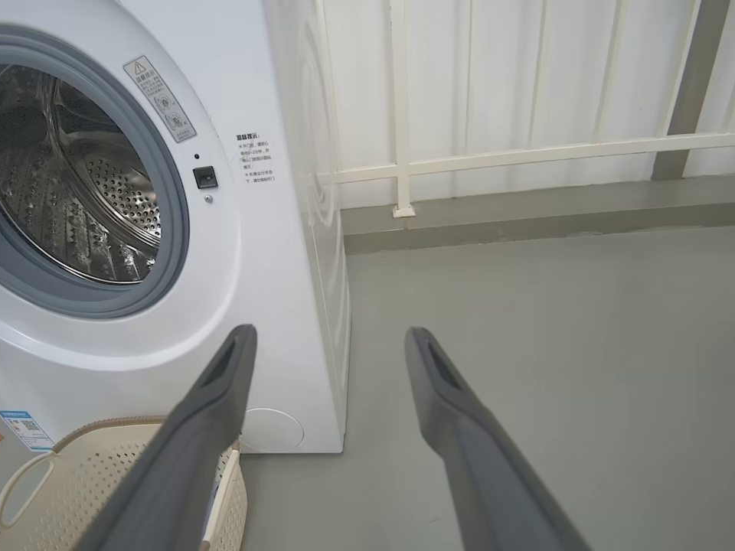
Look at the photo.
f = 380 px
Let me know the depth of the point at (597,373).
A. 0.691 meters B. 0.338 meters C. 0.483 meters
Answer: A
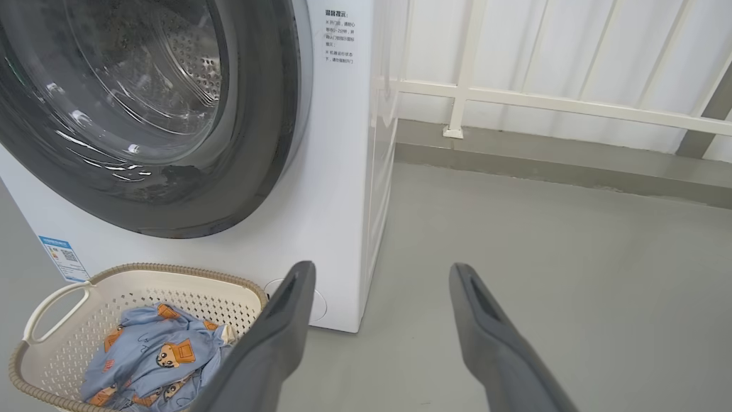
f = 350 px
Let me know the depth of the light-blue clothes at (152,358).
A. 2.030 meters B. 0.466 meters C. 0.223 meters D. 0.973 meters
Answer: B
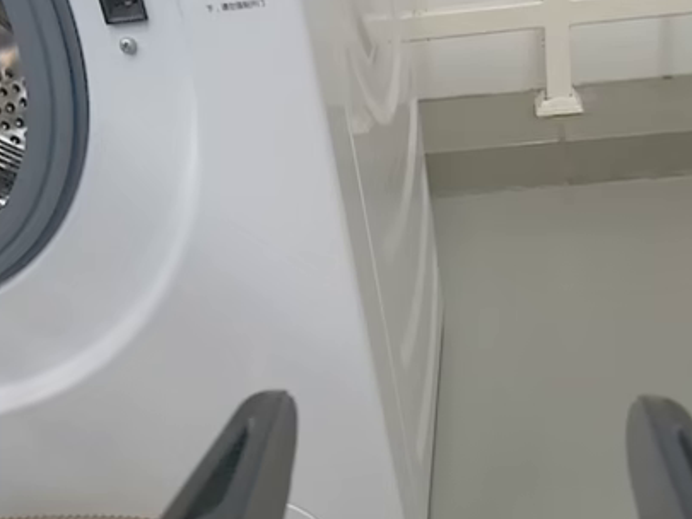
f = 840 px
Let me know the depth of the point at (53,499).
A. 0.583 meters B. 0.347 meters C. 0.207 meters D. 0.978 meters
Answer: A
